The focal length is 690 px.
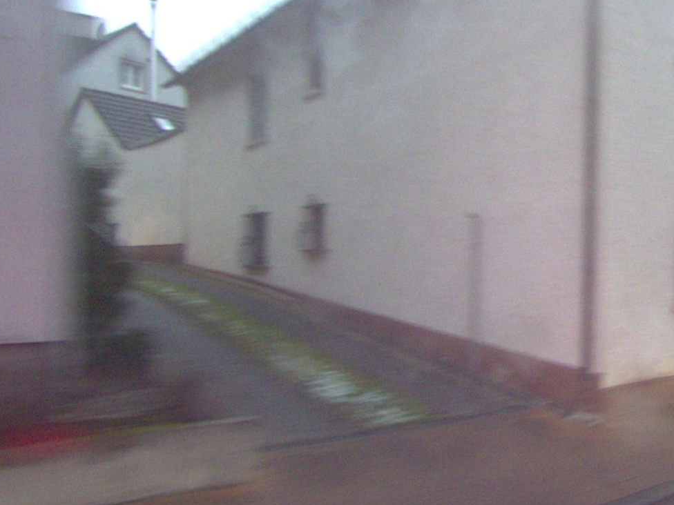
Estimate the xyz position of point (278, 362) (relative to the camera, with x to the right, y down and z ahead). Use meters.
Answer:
(-0.64, 1.19, 7.87)

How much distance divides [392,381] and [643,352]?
2.70m

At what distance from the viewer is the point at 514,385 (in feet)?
23.8

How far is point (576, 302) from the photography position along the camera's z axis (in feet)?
22.6

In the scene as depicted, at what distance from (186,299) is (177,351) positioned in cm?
337

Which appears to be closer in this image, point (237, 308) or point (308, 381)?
point (308, 381)

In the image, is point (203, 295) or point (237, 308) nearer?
point (237, 308)

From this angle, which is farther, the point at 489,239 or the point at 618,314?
the point at 489,239

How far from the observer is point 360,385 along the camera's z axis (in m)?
6.99

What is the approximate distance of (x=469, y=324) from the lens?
8419mm

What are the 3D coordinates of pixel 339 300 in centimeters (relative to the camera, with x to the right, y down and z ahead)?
(5, 76, 1133)

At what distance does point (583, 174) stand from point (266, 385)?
151 inches

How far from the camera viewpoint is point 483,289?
816cm

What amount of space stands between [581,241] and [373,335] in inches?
143

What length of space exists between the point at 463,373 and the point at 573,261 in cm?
181

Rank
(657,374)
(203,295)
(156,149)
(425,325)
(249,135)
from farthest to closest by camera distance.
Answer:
(156,149) > (249,135) > (203,295) > (425,325) > (657,374)

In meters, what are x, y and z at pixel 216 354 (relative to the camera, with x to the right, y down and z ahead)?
(-1.36, 1.13, 8.15)

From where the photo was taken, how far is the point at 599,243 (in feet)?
21.7

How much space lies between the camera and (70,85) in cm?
515

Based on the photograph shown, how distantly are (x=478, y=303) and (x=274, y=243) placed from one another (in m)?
6.12

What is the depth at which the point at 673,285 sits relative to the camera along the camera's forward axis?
23.8 ft

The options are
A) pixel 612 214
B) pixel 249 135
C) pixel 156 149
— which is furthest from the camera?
pixel 156 149

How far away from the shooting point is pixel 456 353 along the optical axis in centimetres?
860
